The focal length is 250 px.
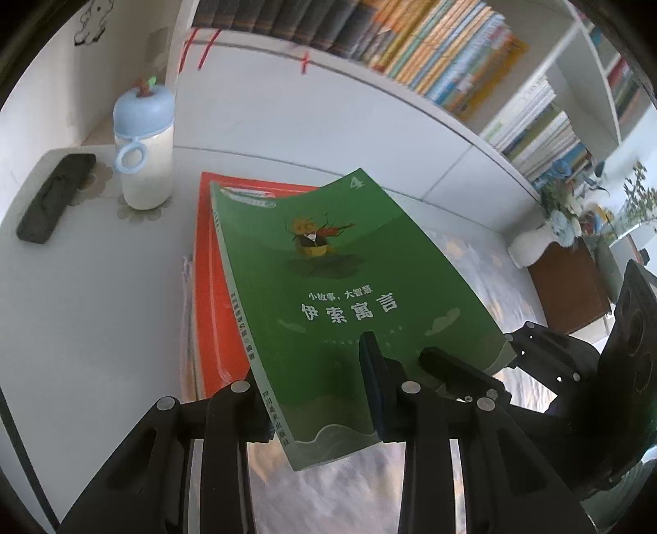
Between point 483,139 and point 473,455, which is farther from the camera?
point 483,139

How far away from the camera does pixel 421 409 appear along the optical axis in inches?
2.61

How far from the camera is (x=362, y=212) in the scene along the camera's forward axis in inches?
8.29

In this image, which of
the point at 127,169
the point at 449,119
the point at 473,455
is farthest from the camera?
the point at 449,119

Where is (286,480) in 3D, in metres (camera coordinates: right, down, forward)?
(-0.034, 0.177, 0.162)

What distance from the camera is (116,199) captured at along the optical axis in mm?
227

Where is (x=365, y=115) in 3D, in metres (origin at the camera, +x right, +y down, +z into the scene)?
(0.058, -0.233, 0.318)

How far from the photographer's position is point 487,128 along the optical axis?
13.01 inches

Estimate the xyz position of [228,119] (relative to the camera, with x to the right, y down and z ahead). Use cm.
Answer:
(-13.7, -21.8, 29.0)

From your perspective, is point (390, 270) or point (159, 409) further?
point (390, 270)

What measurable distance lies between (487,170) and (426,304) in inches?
17.99

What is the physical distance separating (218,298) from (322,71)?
29.8 centimetres

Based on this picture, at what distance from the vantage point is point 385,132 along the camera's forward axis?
348 millimetres

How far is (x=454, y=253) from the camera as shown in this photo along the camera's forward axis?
0.45 m

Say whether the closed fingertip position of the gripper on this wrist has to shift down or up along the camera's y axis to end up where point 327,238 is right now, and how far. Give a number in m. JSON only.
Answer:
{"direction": "up", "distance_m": 0.063}

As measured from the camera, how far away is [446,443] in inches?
2.03

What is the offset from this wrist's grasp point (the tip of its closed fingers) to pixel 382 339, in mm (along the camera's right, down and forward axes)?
(35, 5, 19)

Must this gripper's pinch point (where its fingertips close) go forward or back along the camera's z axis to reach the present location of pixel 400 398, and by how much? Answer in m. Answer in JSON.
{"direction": "back", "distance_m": 0.055}

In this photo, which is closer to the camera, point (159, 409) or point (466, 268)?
point (159, 409)

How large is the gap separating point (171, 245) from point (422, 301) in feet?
0.81

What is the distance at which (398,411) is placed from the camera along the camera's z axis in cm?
7.2

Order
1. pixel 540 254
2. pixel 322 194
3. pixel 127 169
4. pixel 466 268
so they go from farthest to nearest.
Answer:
pixel 540 254 → pixel 466 268 → pixel 322 194 → pixel 127 169

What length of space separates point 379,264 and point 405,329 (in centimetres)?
5.2

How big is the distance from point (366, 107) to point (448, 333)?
323 mm

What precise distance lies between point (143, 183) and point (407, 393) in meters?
0.29

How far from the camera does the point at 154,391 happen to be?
6.35 inches

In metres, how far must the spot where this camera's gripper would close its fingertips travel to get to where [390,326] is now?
0.05
